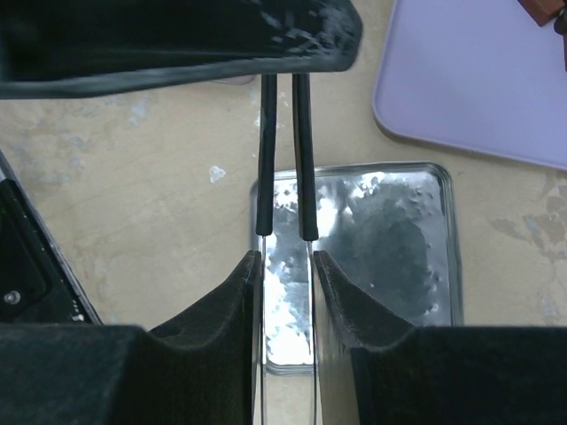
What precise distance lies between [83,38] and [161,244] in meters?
0.332

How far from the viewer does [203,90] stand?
39.7cm

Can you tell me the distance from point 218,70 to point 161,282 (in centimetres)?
33.1

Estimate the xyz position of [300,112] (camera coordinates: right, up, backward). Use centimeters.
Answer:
(0.6, 3.5, -13.7)

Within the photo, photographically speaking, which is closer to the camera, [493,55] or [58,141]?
[493,55]

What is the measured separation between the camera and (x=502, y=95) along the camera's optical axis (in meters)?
0.355

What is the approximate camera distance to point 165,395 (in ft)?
0.136

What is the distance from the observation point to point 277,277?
361mm

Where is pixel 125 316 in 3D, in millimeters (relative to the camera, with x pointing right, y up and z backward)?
(-157, -103, -382)

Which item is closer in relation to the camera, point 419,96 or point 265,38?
point 265,38

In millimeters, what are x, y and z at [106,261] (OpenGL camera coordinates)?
(-179, -50, -391)

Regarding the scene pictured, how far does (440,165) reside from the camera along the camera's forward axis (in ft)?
1.144

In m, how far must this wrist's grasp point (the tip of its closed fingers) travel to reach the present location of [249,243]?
0.227

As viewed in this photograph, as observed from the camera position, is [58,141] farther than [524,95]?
Yes

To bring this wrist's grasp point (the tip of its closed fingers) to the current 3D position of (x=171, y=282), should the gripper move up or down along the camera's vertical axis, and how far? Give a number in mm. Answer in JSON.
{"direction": "down", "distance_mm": 52}

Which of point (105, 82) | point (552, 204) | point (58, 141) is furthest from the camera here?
point (58, 141)

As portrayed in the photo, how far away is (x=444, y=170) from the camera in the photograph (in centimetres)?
34.9

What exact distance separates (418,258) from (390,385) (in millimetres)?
324

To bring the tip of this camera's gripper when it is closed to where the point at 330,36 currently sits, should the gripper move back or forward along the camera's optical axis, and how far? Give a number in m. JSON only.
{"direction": "back", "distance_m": 0.059}

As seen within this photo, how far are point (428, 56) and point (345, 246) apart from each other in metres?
0.200

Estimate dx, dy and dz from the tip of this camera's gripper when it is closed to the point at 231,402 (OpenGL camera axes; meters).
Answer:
(-0.011, -0.014, 0.085)

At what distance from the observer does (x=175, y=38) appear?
7.8 centimetres

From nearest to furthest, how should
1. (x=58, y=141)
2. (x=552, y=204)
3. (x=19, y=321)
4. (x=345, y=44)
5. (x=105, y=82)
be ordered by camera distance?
(x=105, y=82) < (x=345, y=44) < (x=552, y=204) < (x=19, y=321) < (x=58, y=141)

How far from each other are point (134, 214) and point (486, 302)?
0.347 meters

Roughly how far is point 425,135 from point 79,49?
33.9 cm

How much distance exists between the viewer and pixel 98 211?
398 mm

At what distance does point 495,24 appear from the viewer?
362mm
